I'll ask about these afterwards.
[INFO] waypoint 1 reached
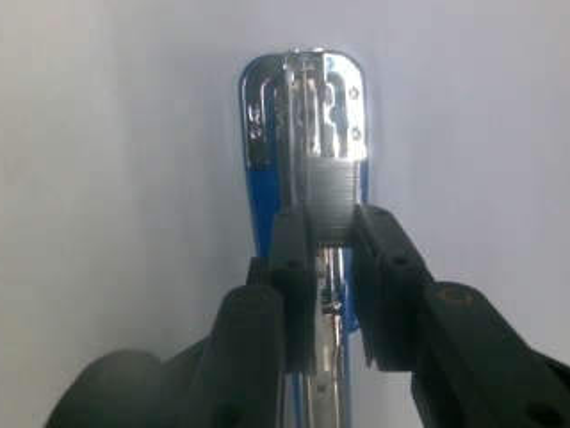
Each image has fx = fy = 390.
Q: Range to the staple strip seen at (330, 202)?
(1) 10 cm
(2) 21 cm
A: 1
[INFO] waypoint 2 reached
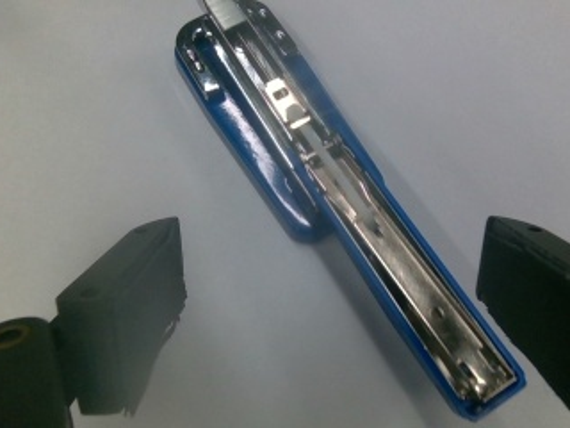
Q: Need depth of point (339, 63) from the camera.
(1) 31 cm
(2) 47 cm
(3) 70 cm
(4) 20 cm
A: 4
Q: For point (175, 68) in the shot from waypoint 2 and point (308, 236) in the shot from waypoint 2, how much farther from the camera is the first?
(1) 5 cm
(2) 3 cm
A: 1
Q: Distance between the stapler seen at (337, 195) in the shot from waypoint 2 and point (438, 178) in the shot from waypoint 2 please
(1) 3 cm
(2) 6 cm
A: 2
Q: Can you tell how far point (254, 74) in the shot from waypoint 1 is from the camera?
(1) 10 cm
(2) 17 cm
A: 2
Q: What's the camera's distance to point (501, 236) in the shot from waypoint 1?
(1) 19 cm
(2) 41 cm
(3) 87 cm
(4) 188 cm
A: 1
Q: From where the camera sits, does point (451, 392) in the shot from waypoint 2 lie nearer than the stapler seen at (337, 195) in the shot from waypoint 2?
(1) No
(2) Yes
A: 2
